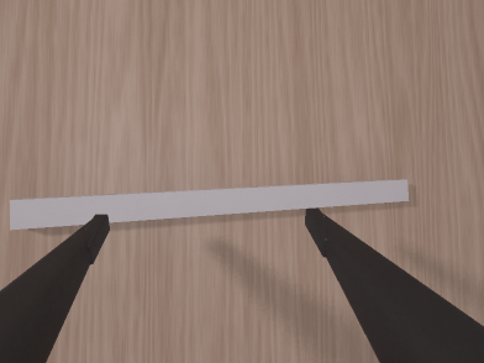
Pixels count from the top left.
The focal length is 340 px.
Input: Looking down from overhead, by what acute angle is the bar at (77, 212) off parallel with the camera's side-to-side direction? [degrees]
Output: 2
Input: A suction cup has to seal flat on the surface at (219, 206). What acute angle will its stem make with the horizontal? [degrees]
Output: 90
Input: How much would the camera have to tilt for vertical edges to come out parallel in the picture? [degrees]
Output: 70
